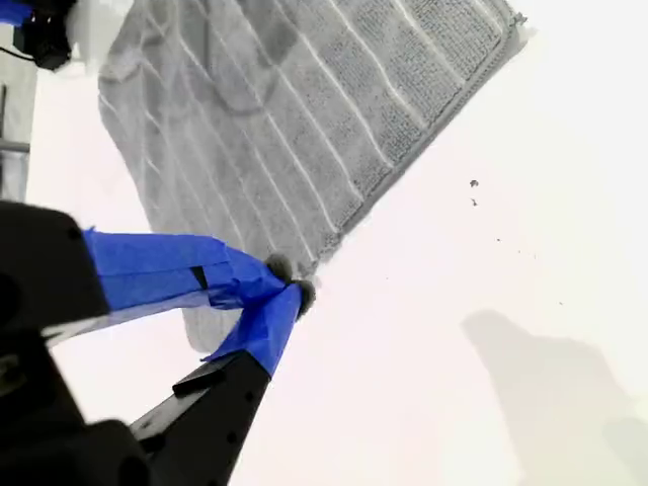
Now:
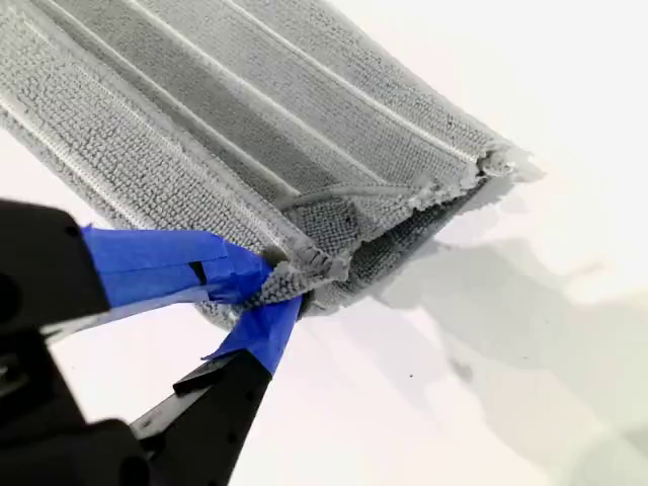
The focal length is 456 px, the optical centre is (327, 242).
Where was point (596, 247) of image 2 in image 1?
[365, 378]
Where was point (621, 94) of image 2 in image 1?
[387, 292]
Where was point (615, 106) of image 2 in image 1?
[383, 297]
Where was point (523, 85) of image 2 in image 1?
[347, 266]
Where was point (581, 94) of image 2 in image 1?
[371, 284]
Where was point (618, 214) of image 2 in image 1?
[377, 361]
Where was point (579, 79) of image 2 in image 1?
[371, 275]
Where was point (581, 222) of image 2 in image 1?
[361, 359]
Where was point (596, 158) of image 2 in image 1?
[372, 324]
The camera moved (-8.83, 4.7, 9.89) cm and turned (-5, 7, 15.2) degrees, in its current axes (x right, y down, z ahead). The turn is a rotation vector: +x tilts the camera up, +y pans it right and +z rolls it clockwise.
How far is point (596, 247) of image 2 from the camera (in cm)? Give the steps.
In image 1: (365, 378)
Lens distortion: small
With the camera's turn undone = (365, 378) rotated by (5, -7, -15.2) degrees = (338, 328)
Parallax in x = 338 - 596 = -258 px
Pixels from centre = 338 - 327 = 11 px
Depth = (focal length * move right - pixels from centre * move ahead) / parallax = (456 * (-8.83) - 11 * 9.89) / (-258) = (-4026.48 - 108.79) / (-258) = -4135.27 / (-258) = 16.0 cm
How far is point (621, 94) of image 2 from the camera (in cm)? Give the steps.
In image 1: (387, 292)
Lens distortion: small
With the camera's turn undone = (387, 292) rotated by (5, -7, -15.2) degrees = (337, 242)
Parallax in x = 337 - 621 = -284 px
Pixels from centre = 337 - 327 = 10 px
Depth = (focal length * move right - pixels from centre * move ahead) / parallax = (456 * (-8.83) - 10 * 9.89) / (-284) = (-4026.48 - 98.9) / (-284) = -4125.38 / (-284) = 14.5 cm
